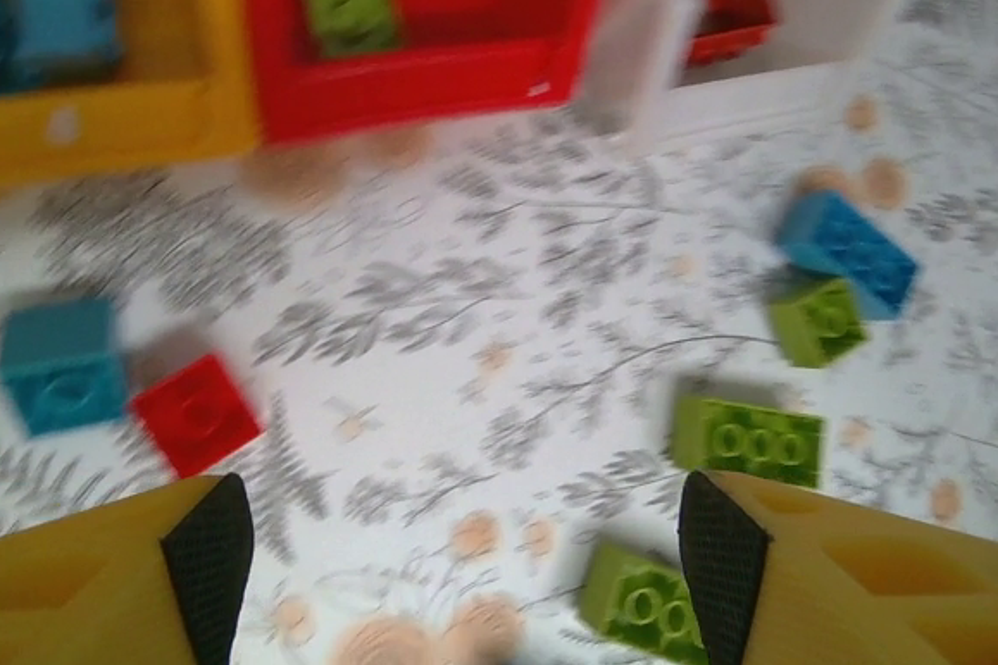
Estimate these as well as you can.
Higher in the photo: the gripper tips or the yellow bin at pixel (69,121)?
The yellow bin at pixel (69,121).
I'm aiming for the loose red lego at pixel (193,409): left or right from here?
Left.
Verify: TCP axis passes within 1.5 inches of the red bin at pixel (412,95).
Yes.
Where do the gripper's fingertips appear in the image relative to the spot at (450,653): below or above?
Above.
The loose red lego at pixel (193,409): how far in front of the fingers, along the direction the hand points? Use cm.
Approx. 10.4 centimetres.
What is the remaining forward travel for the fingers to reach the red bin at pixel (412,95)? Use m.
Approx. 0.166 metres.
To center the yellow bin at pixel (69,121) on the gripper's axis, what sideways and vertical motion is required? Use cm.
Left 11.5 centimetres; up 2.3 centimetres.
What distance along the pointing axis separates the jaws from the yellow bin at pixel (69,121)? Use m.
Approx. 0.125 metres.
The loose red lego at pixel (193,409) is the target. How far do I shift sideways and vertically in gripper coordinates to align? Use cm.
Left 8.6 centimetres; down 6.6 centimetres.
